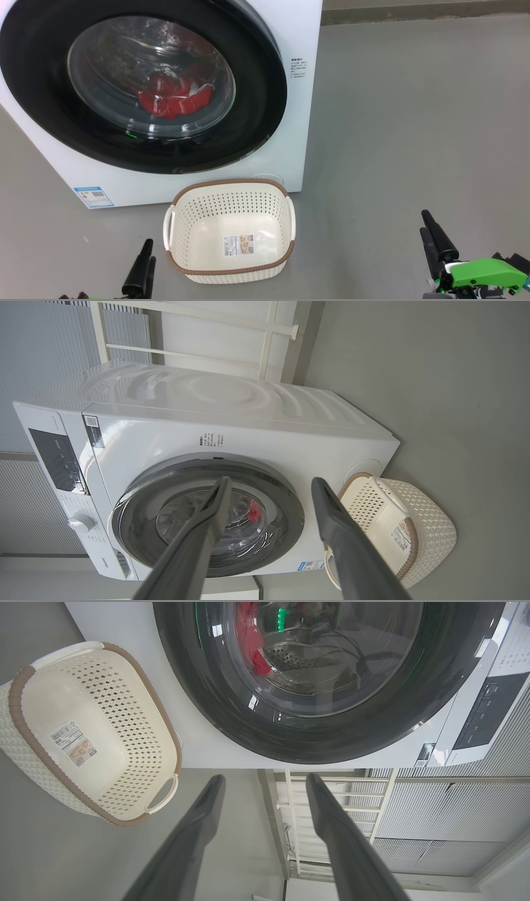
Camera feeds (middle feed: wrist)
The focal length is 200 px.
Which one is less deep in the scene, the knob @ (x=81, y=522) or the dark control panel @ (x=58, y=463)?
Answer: dark control panel
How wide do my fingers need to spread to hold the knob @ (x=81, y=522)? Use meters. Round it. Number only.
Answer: 0.05
